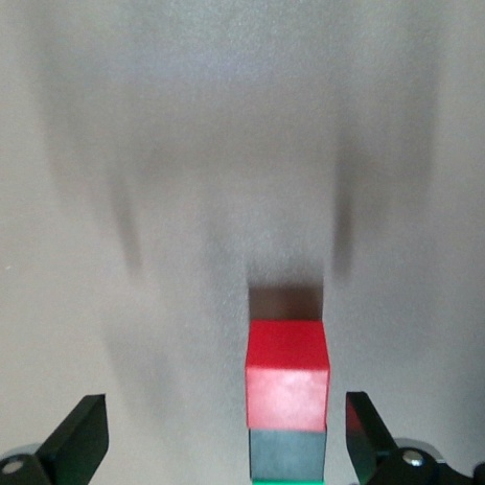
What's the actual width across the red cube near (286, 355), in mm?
33 mm

